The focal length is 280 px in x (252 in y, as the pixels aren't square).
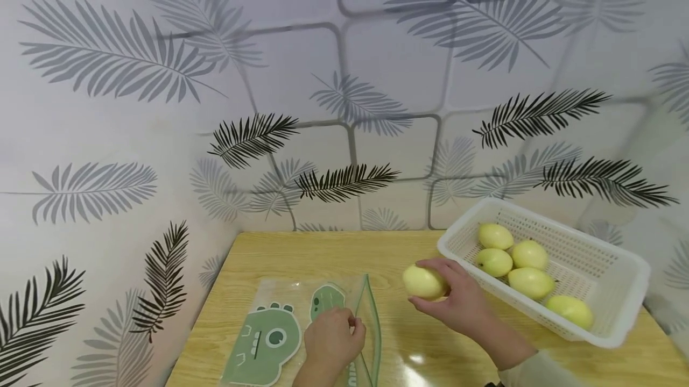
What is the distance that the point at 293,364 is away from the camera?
0.562m

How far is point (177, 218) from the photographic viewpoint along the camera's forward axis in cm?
63.3

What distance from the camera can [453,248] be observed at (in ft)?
2.197

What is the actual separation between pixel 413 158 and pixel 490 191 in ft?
0.822

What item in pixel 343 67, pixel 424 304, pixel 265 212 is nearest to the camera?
pixel 424 304

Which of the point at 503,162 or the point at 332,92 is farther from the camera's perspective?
the point at 503,162

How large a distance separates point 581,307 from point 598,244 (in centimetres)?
18.4

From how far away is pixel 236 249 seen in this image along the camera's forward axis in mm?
836

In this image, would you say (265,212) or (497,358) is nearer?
(497,358)

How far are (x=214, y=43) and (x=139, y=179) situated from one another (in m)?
0.308

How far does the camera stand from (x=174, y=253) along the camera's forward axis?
2.046 ft

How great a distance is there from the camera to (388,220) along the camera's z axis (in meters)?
0.815

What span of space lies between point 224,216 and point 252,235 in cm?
11.4

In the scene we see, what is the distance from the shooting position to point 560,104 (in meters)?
0.537

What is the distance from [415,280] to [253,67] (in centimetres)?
51.4

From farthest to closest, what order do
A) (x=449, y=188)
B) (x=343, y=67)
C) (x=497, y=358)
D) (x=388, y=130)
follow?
(x=449, y=188), (x=388, y=130), (x=343, y=67), (x=497, y=358)

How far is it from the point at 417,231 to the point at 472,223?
152 mm

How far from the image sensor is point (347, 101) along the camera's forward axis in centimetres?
55.9

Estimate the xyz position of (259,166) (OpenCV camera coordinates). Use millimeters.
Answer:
(-207, -75, 686)

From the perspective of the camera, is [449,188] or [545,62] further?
[449,188]

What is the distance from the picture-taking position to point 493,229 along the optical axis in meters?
0.717

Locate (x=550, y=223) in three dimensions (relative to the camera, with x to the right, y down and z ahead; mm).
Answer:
(506, 79, 680)

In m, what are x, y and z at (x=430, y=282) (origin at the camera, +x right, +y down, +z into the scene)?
(0.149, 0.168, 0.477)
